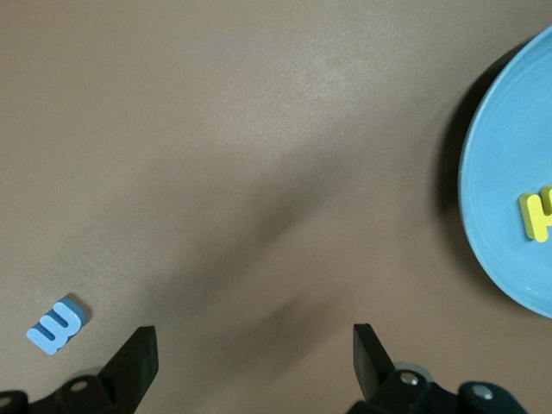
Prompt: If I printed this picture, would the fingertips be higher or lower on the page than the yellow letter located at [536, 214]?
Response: lower

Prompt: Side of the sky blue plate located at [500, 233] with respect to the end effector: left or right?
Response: right

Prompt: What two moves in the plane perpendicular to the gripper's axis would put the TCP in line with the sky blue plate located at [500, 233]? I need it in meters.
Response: right by 0.162 m, up by 0.036 m

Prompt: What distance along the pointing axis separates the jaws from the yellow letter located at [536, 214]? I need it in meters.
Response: about 0.056 m

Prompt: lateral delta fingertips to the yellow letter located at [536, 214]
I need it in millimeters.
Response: right by 180 mm

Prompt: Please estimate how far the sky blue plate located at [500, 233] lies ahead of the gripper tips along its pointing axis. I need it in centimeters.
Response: about 6.3 cm

